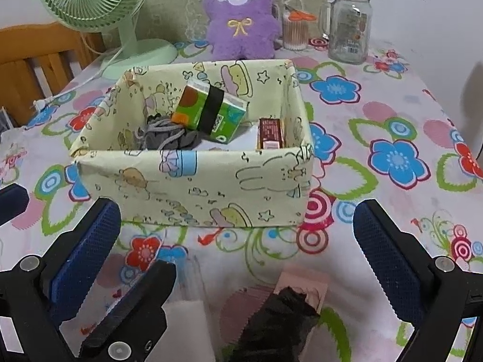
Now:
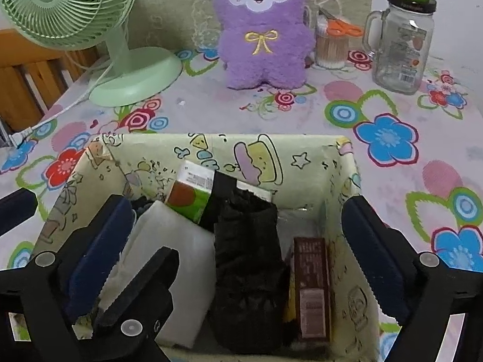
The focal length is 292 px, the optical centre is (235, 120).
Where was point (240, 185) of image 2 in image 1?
[226, 97]
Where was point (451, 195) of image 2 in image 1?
[386, 121]
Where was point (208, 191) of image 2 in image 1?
[206, 93]
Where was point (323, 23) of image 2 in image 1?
[286, 14]
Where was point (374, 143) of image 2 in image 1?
[325, 92]
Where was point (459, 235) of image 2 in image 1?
[394, 144]
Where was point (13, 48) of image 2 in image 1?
[25, 43]
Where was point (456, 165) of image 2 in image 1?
[392, 105]
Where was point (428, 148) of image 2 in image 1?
[369, 95]
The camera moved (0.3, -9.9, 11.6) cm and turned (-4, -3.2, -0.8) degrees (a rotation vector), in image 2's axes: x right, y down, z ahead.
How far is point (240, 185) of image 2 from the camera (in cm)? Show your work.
Same point in image 1: (226, 97)
Lens distortion: small
Corrected for the turn = (226, 97) rotated by (4, 3.2, 0.8) degrees = (243, 76)
Parallax in y = 76 - 185 = -109 px
Pixels from centre = 76 - 120 = -44 px
Depth = (focal length * move down - pixels from centre * move ahead) / parallax = (292 * (-9.9) - (-44) * 11.6) / (-109) = (-2890.8 - (-510.4)) / (-109) = -2380.4 / (-109) = 21.8 cm
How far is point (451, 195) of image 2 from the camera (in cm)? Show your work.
Same point in image 1: (386, 121)
Lens distortion: too large to triangulate
Estimated depth ~ 23.8 cm
